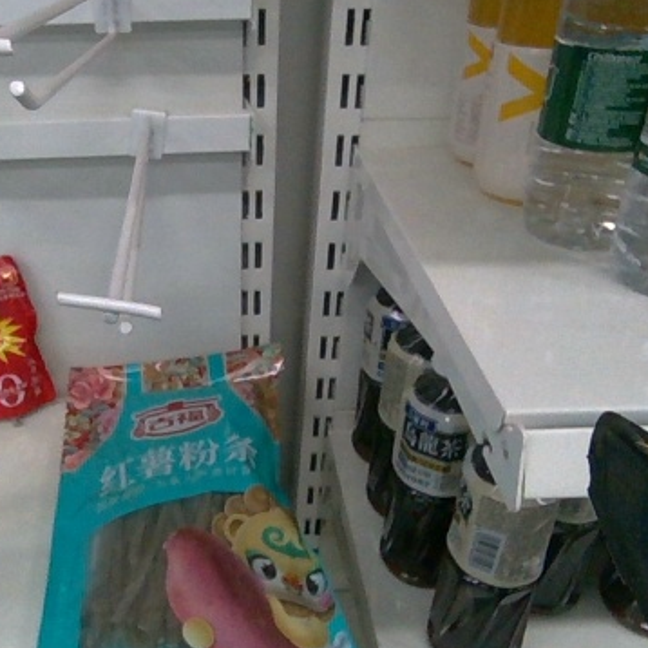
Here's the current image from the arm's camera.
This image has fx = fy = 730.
For the fingers to line up with the teal noodle packet at pixel (190, 601), the hand should shift 1.0 inches to the left.
The TCP, moving up or down in the tool frame to center on the teal noodle packet at pixel (190, 601), needs to go 12.4 inches down.
Moving straight along its axis, the tool tip reaches the level of the teal noodle packet at pixel (190, 601) after 8.4 inches.
